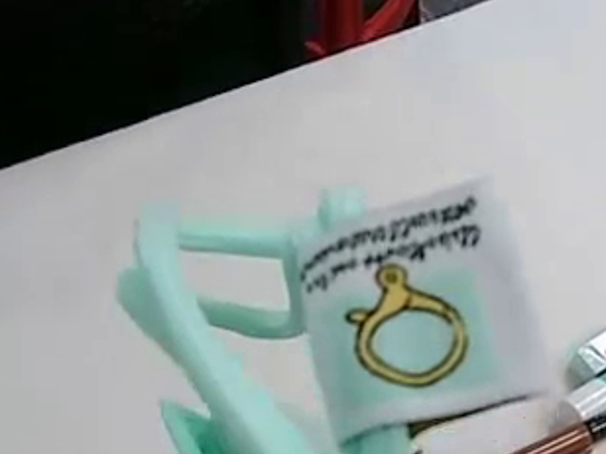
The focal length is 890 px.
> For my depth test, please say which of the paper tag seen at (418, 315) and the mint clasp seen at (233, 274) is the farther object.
The mint clasp.
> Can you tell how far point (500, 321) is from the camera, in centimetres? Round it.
Around 11 cm.
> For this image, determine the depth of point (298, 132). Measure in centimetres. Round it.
Around 48 cm.
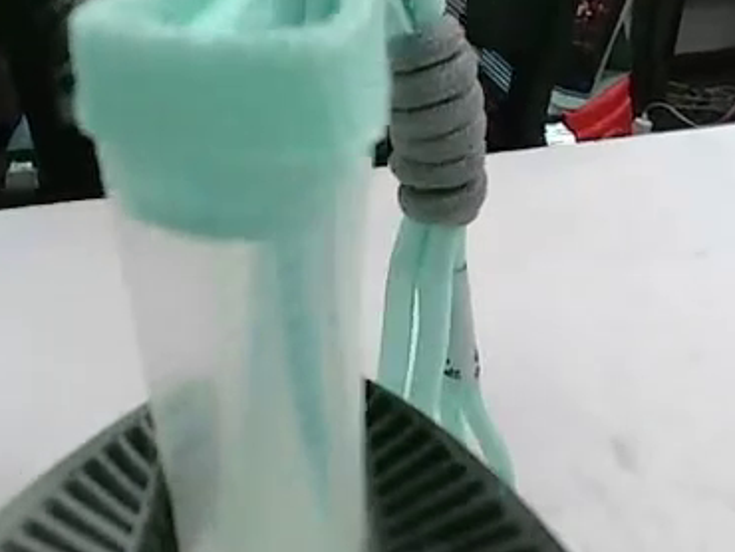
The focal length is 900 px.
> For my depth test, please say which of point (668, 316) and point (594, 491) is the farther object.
Point (668, 316).
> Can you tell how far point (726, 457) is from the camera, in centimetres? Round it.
Around 31 cm.
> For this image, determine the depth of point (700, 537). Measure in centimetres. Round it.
Around 29 cm.
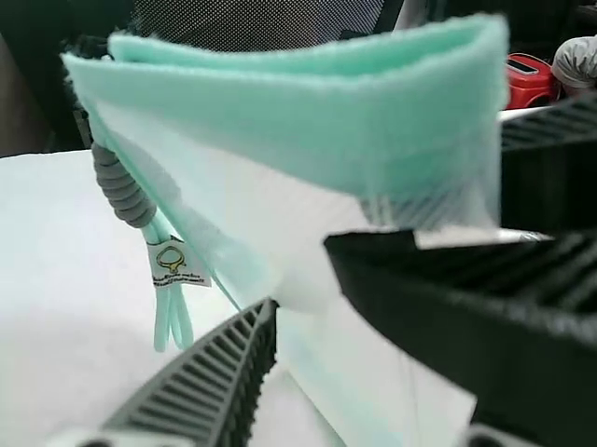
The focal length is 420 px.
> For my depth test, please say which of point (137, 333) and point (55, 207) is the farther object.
Point (55, 207).
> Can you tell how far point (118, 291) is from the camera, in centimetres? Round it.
Around 26 cm.
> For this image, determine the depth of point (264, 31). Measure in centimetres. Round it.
Around 61 cm.
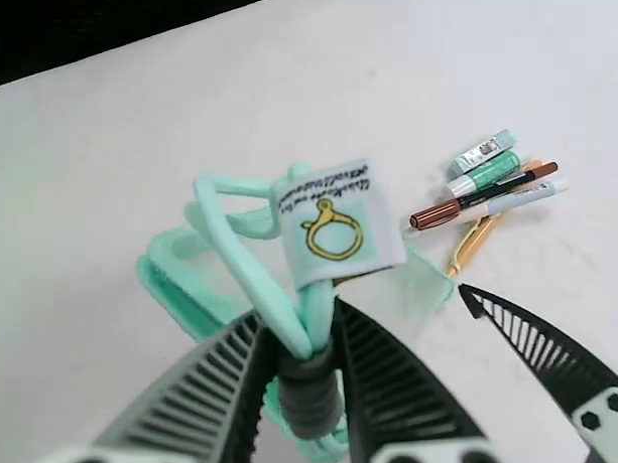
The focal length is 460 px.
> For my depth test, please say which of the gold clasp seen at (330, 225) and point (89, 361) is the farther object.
Point (89, 361).
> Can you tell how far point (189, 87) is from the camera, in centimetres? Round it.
Around 37 cm.
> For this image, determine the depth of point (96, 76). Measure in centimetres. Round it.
Around 37 cm.
